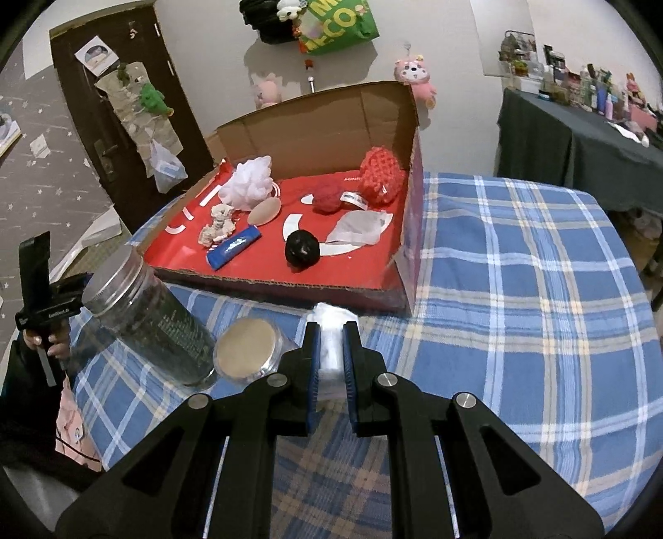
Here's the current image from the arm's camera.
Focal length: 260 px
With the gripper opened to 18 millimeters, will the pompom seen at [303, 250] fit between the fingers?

no

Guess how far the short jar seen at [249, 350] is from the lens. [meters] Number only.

0.115

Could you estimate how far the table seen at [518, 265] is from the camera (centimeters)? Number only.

18.8

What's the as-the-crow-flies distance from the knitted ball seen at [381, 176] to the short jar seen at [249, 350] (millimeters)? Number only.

241

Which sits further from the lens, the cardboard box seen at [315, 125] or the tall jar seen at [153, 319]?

cardboard box

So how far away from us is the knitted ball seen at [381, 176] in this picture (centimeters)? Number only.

28.1

